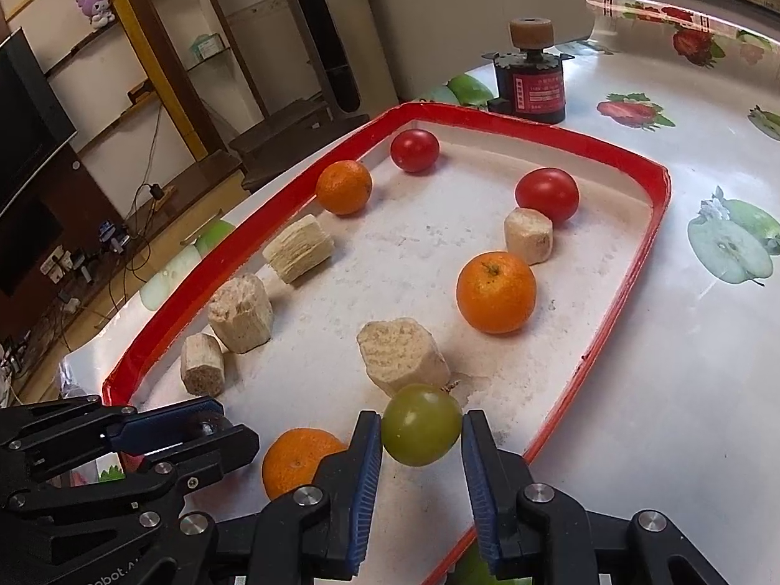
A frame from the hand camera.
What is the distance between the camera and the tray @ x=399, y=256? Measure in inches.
Close to 8.3 inches.
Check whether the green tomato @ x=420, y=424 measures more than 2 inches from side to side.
no
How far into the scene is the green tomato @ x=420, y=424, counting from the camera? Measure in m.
Approximately 0.114 metres.
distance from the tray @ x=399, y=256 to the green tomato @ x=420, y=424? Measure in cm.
That's roughly 11.8 centimetres.
